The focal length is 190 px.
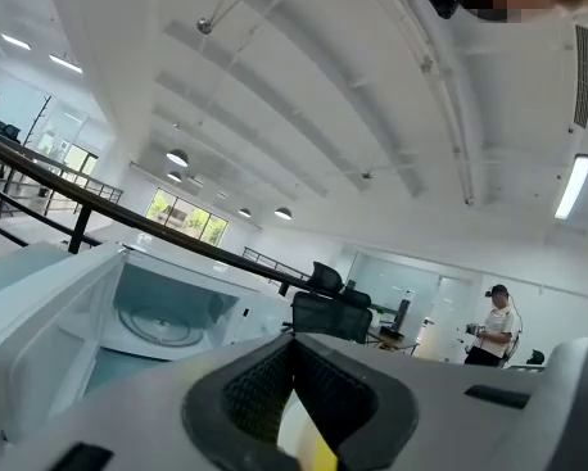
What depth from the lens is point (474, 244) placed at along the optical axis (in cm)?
271.1

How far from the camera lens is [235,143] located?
15.003 feet

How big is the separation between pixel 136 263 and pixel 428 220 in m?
4.44

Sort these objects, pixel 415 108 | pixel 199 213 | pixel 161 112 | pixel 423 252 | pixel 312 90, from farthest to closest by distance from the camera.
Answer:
pixel 199 213 > pixel 161 112 > pixel 423 252 > pixel 312 90 > pixel 415 108

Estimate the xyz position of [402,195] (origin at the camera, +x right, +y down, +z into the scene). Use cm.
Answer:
(251.4, -94.1, 414.3)

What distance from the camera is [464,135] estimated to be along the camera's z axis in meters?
1.86

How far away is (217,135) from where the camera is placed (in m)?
4.42

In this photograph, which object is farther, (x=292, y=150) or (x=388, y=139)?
(x=292, y=150)

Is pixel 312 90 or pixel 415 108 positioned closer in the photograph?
pixel 415 108

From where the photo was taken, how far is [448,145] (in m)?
2.19

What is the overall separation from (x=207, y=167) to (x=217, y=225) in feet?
5.89

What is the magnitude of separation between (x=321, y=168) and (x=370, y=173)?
6.166ft

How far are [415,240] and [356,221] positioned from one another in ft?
5.15

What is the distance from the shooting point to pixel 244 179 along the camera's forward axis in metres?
5.91

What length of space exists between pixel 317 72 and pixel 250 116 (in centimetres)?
190.9

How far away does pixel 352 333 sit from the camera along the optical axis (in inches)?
62.29

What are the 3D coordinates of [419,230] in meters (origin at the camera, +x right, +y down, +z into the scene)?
(2.565, -0.122, 3.589)

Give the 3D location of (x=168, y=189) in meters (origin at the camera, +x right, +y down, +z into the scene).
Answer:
(-3.631, -1.371, 5.036)

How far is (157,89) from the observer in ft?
10.53

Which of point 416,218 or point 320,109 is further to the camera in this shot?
point 416,218

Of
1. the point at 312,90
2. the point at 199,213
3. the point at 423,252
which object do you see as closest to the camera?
the point at 312,90

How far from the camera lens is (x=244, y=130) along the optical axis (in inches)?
165.18

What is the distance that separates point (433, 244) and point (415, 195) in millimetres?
1177
